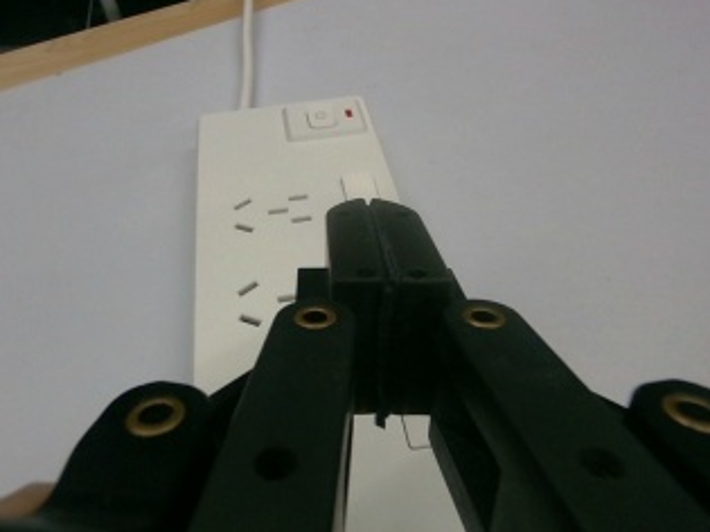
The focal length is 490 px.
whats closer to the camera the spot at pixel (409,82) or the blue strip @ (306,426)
Not in this picture.
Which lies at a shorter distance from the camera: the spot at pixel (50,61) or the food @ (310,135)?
No food in view.
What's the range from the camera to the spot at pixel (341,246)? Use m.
0.097 meters.
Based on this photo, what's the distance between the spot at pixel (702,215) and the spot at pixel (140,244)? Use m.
0.261 meters.
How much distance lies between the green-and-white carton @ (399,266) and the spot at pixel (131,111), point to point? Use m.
Not in the image.
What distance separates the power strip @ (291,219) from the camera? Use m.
0.200 meters.
